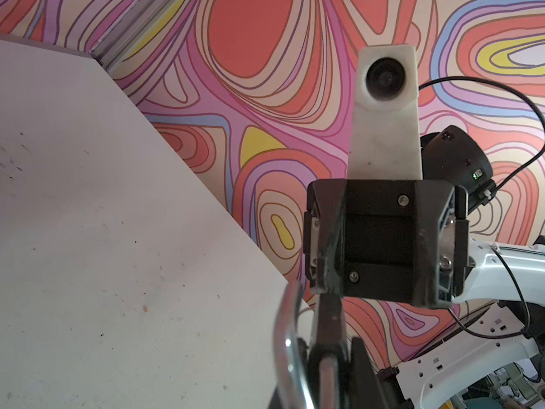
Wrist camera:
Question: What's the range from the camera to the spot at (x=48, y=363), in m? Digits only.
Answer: 0.283

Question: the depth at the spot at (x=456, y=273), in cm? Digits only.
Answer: 16.7

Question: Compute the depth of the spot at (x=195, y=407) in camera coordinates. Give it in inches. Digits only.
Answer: 13.8

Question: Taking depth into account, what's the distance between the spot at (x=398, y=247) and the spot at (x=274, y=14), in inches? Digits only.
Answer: 23.3

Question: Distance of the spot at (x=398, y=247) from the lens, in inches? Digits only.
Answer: 6.6

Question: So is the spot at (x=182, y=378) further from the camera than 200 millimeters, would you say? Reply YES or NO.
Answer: YES

